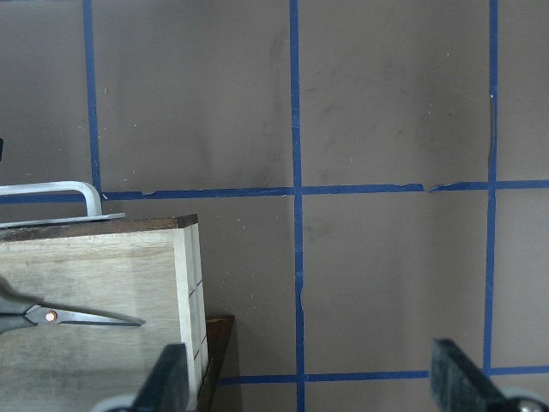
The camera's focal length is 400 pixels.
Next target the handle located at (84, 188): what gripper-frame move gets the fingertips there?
Left 17.0 centimetres; up 5.6 centimetres; forward 16.9 centimetres

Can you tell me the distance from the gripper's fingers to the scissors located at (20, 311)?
Roughly 30.8 centimetres

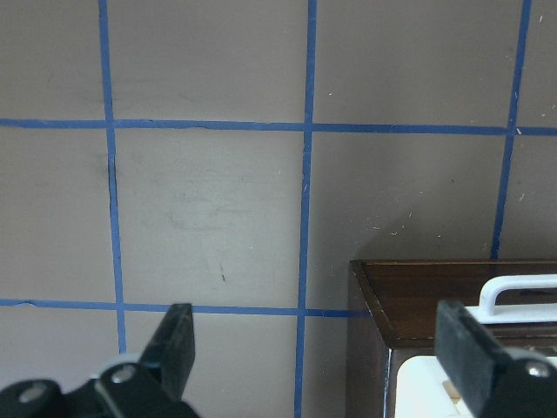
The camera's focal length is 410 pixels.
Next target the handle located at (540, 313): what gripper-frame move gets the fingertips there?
Right 20.8 centimetres; down 9.2 centimetres; forward 18.6 centimetres

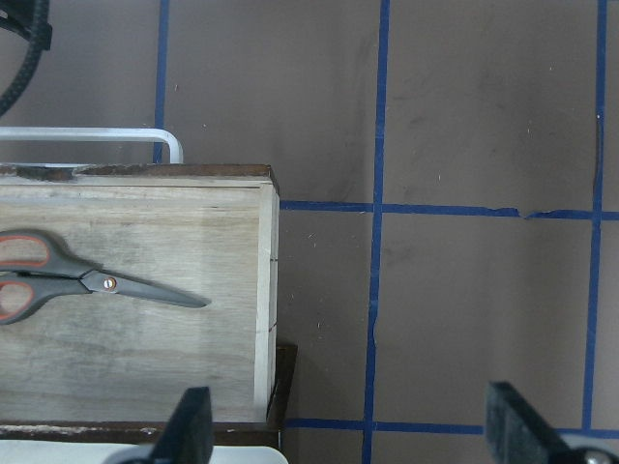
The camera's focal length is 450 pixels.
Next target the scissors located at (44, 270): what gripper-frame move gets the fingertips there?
Left 22.8 centimetres; up 0.8 centimetres; forward 19.7 centimetres

